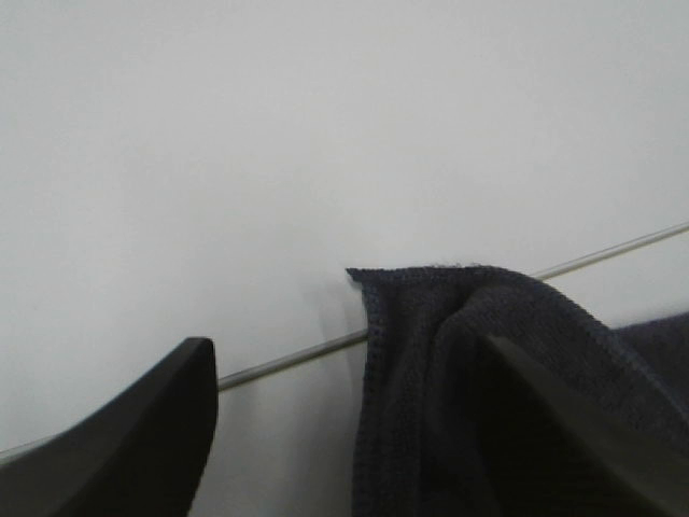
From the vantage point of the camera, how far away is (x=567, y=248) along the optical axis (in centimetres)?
21.0

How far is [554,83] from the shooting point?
266mm

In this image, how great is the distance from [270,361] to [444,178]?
4.21 inches

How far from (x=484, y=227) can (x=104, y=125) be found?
16.7 cm

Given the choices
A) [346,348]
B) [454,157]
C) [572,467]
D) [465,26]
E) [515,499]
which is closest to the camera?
[572,467]

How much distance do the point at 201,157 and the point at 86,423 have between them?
15.8cm

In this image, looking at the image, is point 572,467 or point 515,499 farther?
point 515,499

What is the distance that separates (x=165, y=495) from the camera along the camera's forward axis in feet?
0.294

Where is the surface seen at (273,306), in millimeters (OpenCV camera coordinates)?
(-24, 25, 189)

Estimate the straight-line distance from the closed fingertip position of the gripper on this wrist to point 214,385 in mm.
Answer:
28

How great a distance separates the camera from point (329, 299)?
19.2 centimetres

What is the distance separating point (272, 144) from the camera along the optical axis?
23.2 cm

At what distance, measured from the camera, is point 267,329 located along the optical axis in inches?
7.26

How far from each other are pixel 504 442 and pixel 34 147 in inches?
8.41

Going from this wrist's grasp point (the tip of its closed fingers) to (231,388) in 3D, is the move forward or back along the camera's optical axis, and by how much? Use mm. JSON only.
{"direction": "forward", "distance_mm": 52}

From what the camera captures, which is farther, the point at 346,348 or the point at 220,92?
the point at 220,92

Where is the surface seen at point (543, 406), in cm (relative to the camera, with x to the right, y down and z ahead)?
(3.2, 2.8, 8.7)

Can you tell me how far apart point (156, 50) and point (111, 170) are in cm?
7.6

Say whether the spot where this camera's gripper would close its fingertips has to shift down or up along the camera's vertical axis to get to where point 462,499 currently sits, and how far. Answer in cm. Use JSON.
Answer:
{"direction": "down", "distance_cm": 4.2}

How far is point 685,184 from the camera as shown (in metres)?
0.232

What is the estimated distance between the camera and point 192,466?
10.4 cm

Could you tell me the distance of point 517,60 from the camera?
274 mm

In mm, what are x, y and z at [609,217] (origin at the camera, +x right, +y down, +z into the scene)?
(110, -7, 220)

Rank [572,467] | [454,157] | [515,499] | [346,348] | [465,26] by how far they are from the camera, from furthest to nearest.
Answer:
[465,26]
[454,157]
[346,348]
[515,499]
[572,467]

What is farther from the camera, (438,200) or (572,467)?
(438,200)

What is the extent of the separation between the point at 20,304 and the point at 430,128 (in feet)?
0.581

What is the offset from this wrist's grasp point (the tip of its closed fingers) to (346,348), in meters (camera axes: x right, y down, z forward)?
(0.001, 0.007, 0.061)
